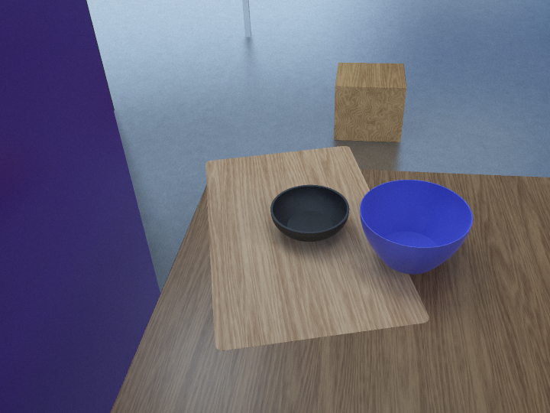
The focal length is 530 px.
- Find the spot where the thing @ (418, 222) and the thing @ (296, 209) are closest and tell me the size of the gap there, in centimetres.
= 4.2
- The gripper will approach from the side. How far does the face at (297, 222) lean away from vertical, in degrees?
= 90
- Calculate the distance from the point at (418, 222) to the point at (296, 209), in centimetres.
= 26.2
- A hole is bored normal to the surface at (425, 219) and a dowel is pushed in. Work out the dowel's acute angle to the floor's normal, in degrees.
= 61
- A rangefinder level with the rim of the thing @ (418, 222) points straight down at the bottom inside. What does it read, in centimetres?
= 10.2
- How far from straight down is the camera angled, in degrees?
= 52
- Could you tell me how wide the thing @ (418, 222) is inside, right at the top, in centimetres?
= 20.2
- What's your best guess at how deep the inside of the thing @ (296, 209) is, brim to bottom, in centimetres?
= 4.6
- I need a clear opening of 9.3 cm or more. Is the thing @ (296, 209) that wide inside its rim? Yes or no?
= yes
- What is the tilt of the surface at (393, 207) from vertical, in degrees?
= 24
